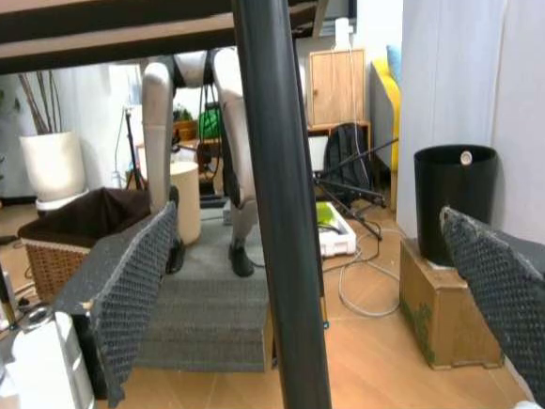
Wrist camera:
(1) Find the difference in distance from the camera, the spot at pixel (152,93) versus the spot at pixel (266,118). Roughly is fine. Answer in a sentence.
Solution: Relative to the camera, the spot at pixel (152,93) is deeper than the spot at pixel (266,118) by 690 millimeters.
(2) Checking: how far is the spot at pixel (365,89) from my camera right now? Roughly is fine. Answer in a sentence.
Solution: The spot at pixel (365,89) is at a depth of 2131 millimeters.
(3) How far does the black desk leg at (276,196) lie from the point of view of this shot? Roughly is fine. Answer in a sentence.
Solution: From the viewpoint of this photo, the black desk leg at (276,196) is 266 millimeters away.
(4) From where this photo was taken, how far away is the spot at pixel (361,361)? Roughly is fine. Answer in a sentence.
Solution: The z-distance from the camera to the spot at pixel (361,361) is 925 millimeters.
(5) Along the viewing direction, how far away is the spot at pixel (0,268)? Roughly is fine. Answer in a sentence.
Solution: The z-distance from the camera to the spot at pixel (0,268) is 1165 millimeters.
(6) camera distance: the spot at pixel (9,101) less than the spot at pixel (162,179)? Yes or no?
Solution: No
(7) The spot at pixel (152,93) and the black desk leg at (276,196): distance? Roughly is fine. Answer in a sentence.
Solution: Measured in 3D, the distance from the spot at pixel (152,93) to the black desk leg at (276,196) is 820 millimeters.
(8) Next, the distance between the spot at pixel (0,268) and the spot at pixel (361,361). Roughly is fine. Answer in a sentence.
Solution: Going straight from the spot at pixel (0,268) to the spot at pixel (361,361) covers 1343 millimeters.
